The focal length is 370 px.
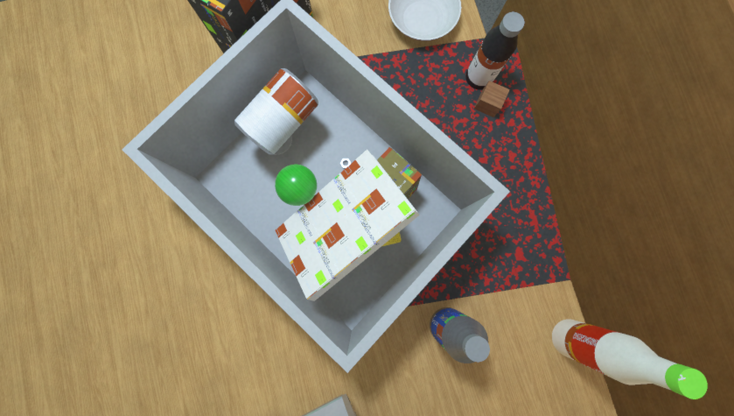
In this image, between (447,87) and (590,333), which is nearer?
(590,333)

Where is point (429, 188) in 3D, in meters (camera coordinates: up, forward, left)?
(0.033, 0.644, -0.109)

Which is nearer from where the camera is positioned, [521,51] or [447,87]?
[447,87]

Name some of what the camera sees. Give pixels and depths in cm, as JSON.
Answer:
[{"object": "block", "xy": [492, 99], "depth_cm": 63.0}, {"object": "bowl", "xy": [424, 16], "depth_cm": 68.9}, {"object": "book", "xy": [344, 225], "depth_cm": 47.6}, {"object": "bottle", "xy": [494, 51], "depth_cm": 56.0}]

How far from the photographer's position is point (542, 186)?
2.128 ft

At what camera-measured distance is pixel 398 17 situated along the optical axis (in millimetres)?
679

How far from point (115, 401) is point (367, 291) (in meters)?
0.44

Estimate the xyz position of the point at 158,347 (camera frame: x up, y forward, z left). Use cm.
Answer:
(-22.7, 60.6, 34.0)

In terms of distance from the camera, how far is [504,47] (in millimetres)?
551

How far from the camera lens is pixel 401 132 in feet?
1.83

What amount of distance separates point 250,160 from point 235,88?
0.446 feet

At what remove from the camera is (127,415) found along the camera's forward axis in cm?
59.1

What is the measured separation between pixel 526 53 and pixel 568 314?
829 mm

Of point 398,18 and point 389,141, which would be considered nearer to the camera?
point 389,141

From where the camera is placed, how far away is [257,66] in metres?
0.55

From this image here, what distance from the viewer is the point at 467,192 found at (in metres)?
0.55

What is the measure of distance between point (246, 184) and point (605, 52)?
2.673ft

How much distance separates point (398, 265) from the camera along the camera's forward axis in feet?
2.05
